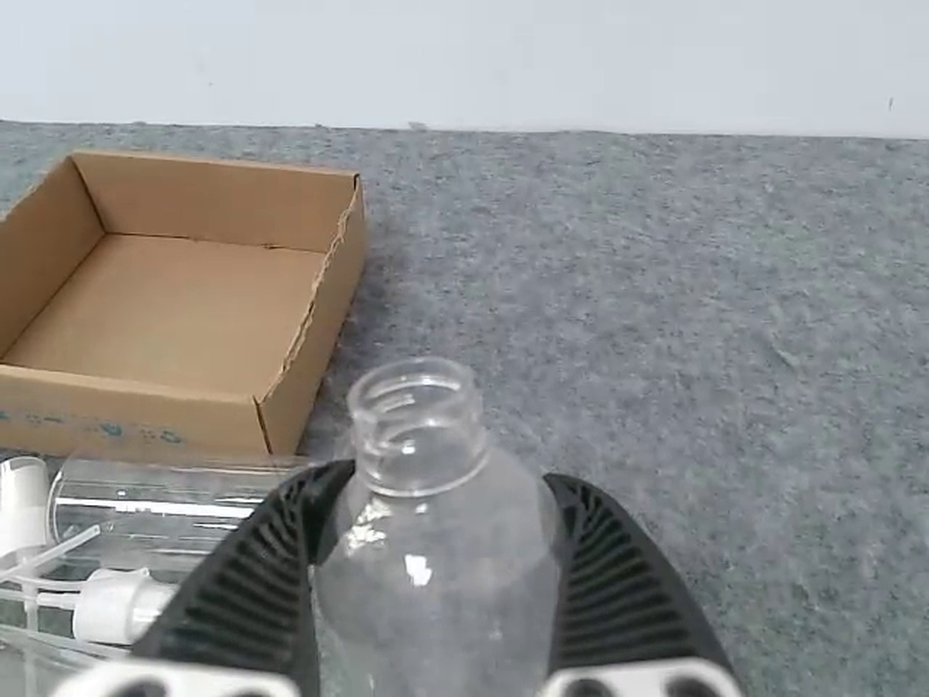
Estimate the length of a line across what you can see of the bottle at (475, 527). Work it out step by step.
Actual size ≈ 3.9 cm
Endpoints: (328, 527), (561, 527)
Apparent size = 561 − 328 = 233 px
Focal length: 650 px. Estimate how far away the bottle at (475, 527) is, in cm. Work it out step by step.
Distance from the camera = focal length × actual size / apparent size = 650 × 3.9 / 233 = 10.9 cm
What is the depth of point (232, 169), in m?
0.34
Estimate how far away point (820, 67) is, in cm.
44.0
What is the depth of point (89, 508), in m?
0.25
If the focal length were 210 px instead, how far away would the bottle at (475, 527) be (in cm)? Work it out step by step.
Distance from the camera = focal length × actual size / apparent size = 210 × 3.9 / 233 = 3.5 cm
